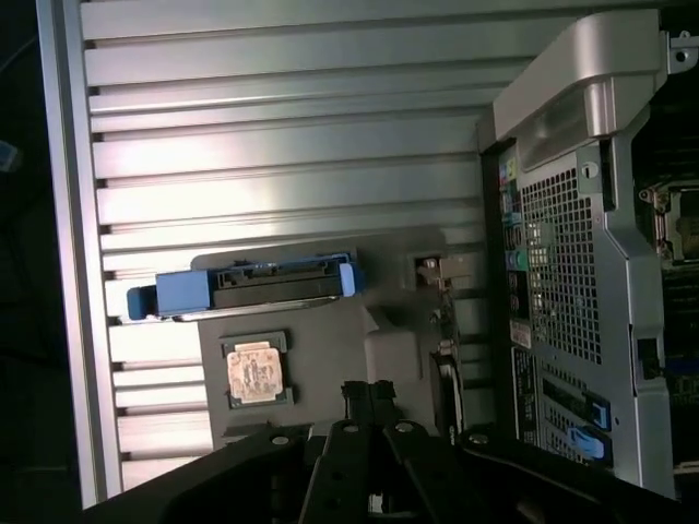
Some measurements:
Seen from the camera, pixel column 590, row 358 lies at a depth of 242 mm.
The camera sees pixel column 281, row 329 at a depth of 361 mm.
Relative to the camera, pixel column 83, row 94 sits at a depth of 367 mm.
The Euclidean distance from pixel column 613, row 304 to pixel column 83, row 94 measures 428 mm.
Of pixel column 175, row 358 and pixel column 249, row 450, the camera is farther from pixel column 175, row 358.
